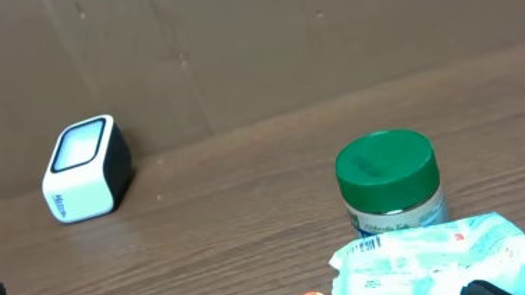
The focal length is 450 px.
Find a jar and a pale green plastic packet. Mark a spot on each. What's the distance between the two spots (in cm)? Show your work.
Jar: at (387, 166), depth ≈ 29.1 cm
Pale green plastic packet: at (405, 269), depth ≈ 25.8 cm
Difference across the image ≈ 5.7 cm
Depth difference = 29.1 − 25.8 = 3.3 cm
Straight-line distance = √(difference across the image² + depth difference²) = √(5.7² + 3.3²) = 6.6 cm
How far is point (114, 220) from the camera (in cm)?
54.6
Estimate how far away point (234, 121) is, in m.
0.656
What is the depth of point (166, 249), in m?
0.454
